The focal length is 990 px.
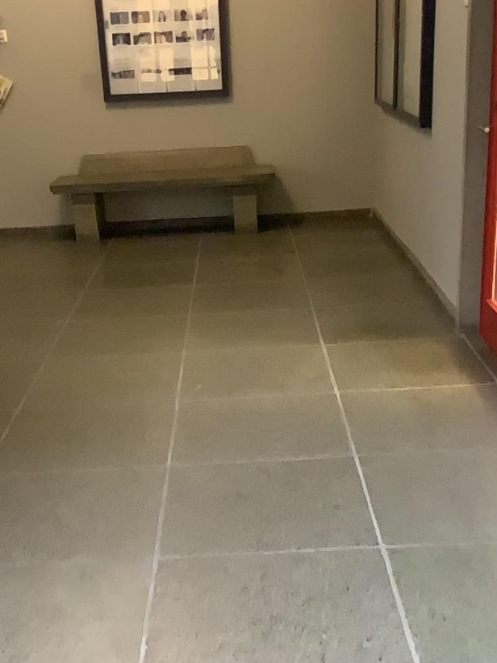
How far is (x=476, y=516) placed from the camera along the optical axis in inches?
122

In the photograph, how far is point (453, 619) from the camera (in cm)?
256

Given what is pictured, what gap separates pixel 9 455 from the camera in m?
3.74

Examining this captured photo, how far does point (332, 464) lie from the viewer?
3539mm

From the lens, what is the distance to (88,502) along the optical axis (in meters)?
3.32

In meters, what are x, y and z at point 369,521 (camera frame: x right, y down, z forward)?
(0.38, 0.60, 3.12)

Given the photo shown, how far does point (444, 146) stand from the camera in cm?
494

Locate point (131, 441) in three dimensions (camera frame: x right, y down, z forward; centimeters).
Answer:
(-46, 43, 382)

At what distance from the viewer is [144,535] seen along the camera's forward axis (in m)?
3.09

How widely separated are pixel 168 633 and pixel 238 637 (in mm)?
189

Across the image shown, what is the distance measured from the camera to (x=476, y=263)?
4.40m

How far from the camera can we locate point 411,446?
3.66m

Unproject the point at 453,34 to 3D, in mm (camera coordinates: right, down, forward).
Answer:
(964, -1391, 4797)
